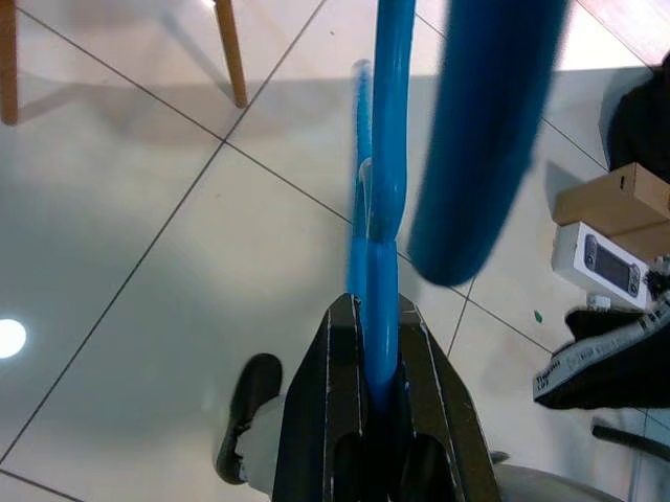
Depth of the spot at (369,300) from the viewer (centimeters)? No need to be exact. ~8 cm
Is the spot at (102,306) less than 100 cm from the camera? yes
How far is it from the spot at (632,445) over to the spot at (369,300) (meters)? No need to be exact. ~1.06 m
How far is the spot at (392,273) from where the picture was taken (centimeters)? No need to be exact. ~8 cm
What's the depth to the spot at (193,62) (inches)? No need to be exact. ~30 in
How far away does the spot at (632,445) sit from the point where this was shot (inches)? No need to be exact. ~34 in
